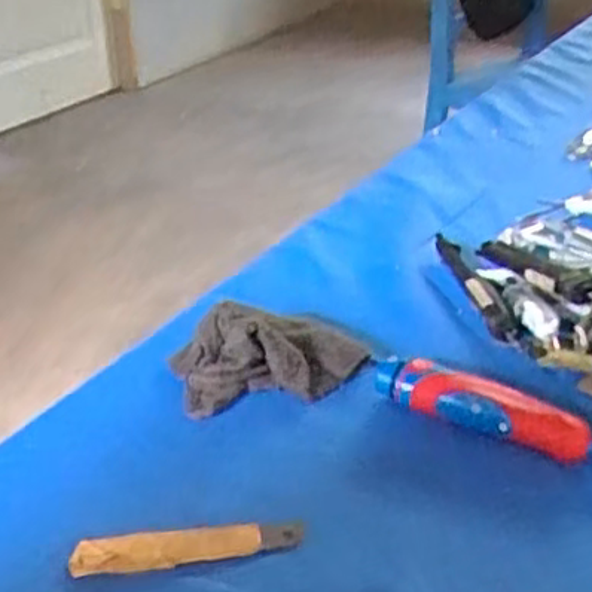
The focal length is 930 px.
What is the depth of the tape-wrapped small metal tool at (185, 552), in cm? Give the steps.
Edge pixels: (67, 561), (304, 532)
Physical size across the line of sight ~ 11.9 cm
Size in pixels = sqrt((304 - 67)**2 + (561 - 532)**2) = 239 px
Distance = focal length * physical size / size in pixels = 930 * 11.9 / 239 = 46.3 cm
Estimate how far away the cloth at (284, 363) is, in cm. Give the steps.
Edge pixels: (171, 370), (364, 340)
Physical size across the line of sight ~ 12.3 cm
Size in pixels = sqrt((364 - 171)**2 + (370 - 340)**2) = 195 px
Distance = focal length * physical size / size in pixels = 930 * 12.3 / 195 = 58.7 cm
